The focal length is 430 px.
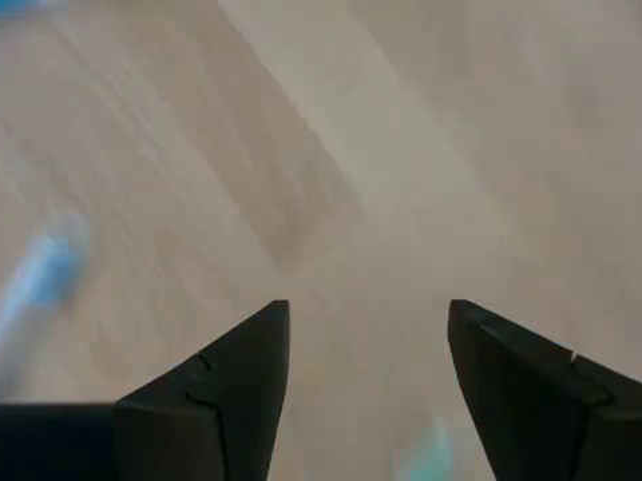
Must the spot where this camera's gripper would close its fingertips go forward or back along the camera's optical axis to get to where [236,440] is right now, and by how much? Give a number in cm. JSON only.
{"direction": "back", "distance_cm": 4.4}

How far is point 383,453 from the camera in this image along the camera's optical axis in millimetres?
180

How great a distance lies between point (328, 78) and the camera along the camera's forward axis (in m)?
0.196

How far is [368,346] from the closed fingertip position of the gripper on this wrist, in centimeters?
8.1

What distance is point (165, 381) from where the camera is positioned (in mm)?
65

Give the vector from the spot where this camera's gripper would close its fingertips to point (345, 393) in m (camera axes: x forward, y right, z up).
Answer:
(0.075, -0.002, -0.046)

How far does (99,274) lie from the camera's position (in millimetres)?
198

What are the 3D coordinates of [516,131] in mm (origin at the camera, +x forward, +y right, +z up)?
(187, 85, 47)

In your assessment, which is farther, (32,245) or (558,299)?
(32,245)

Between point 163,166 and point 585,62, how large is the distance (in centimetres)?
19.3

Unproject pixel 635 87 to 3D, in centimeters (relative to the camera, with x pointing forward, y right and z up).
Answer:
(18.3, 13.6, 6.6)

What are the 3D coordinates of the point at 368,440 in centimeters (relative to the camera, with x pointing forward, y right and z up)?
(18.2, 2.0, -8.4)

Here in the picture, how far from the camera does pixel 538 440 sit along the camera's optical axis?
68mm

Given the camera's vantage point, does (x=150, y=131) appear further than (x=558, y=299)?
Yes

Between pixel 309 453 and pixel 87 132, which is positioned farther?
pixel 87 132

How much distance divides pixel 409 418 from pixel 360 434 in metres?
0.022

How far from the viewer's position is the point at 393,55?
0.638 ft

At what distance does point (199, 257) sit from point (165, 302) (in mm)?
26

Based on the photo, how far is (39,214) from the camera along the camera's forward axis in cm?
20.3

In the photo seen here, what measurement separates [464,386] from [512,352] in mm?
25

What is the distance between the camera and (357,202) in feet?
0.625

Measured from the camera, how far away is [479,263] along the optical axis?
0.183 m

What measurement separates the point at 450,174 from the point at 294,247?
7.5 cm

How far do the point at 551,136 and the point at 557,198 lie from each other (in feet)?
0.088

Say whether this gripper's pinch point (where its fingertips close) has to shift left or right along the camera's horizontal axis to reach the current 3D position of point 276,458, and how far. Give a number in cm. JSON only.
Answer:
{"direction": "left", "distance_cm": 3.1}
